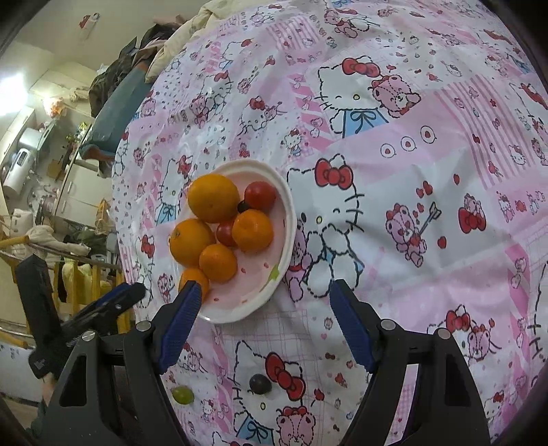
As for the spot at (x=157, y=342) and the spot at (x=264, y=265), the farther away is the spot at (x=264, y=265).
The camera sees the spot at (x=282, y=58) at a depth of 25.6 cm.
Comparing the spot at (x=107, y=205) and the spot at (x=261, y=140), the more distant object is the spot at (x=107, y=205).
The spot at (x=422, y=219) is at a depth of 13.6 cm.
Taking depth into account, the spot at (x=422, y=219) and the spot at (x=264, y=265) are 16.2 cm apart.
